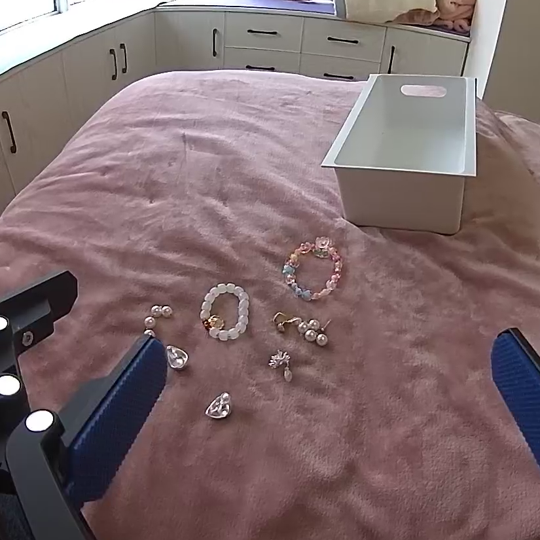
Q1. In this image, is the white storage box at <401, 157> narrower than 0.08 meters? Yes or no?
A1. no

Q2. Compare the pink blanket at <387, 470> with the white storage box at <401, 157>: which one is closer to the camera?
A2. the pink blanket

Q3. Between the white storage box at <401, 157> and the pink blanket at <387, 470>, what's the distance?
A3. 0.485 meters

